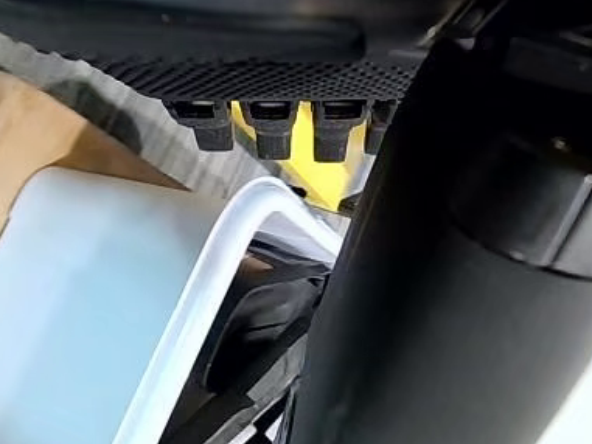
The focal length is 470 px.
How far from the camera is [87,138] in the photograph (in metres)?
0.59

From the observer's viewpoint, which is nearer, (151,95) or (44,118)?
(151,95)

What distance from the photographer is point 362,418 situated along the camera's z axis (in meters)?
0.08

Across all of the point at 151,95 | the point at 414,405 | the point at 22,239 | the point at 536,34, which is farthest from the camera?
the point at 22,239

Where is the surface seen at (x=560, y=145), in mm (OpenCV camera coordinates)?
(31, -9, 53)

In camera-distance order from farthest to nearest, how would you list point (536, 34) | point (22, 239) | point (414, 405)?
point (22, 239) > point (414, 405) > point (536, 34)

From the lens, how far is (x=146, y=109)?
846mm

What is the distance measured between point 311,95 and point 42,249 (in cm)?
48.1

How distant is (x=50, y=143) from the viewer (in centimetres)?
54.9

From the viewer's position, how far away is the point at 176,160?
939 millimetres

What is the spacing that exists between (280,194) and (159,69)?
337 mm

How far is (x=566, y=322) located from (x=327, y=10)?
1.99 inches

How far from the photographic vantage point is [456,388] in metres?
0.07

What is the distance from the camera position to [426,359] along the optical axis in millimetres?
69

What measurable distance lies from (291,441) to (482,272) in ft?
0.20

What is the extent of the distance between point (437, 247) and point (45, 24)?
0.06 m

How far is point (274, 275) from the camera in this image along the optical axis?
1.793ft

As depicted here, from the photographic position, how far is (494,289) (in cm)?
6.1

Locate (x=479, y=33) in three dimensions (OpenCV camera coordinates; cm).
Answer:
(2.3, -2.4, 5.7)

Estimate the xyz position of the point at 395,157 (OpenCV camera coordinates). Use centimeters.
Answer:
(1.4, -0.9, 6.6)

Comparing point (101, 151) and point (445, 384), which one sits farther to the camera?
point (101, 151)

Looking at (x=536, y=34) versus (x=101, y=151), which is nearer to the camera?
(x=536, y=34)
